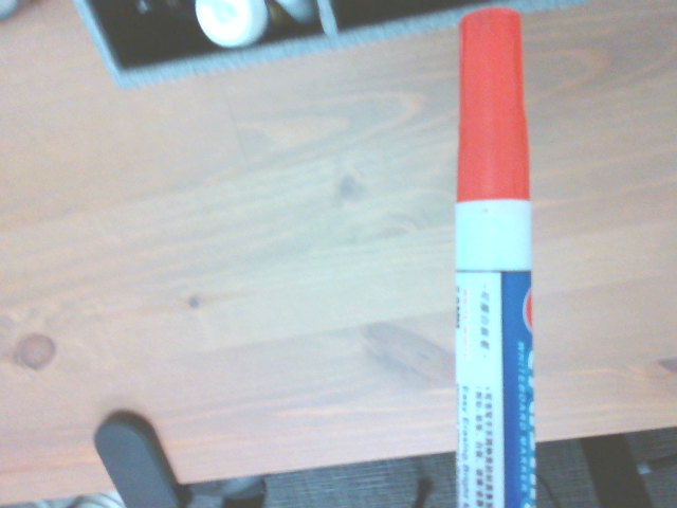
distance from camera to point (303, 121) in millimeters? Digits only.
Answer:
324
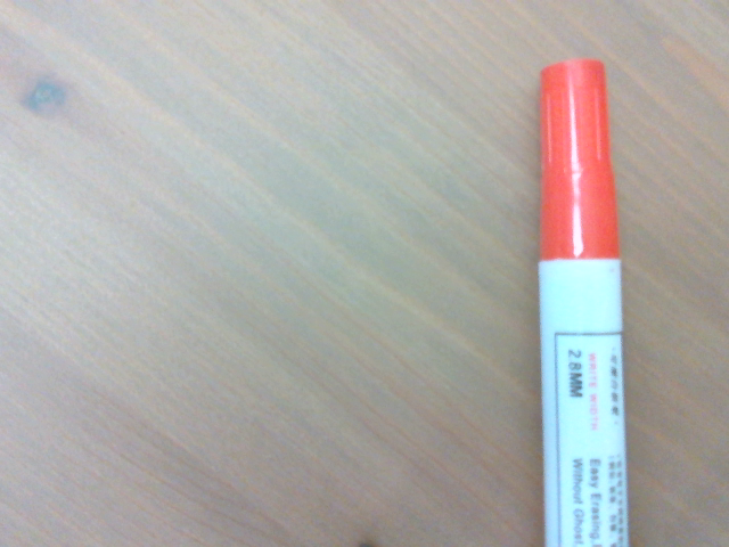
distance from camera to the red cap at (580, 160) in millimeters? Digits only.
Answer:
143
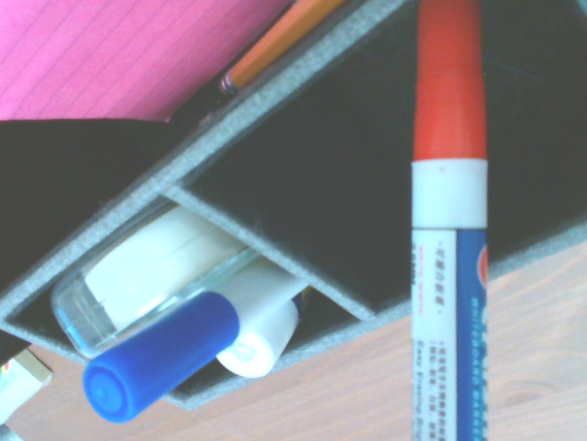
distance from camera to the blue-capped pen at (175, 352) in millimeters? Digits only.
Answer:
148
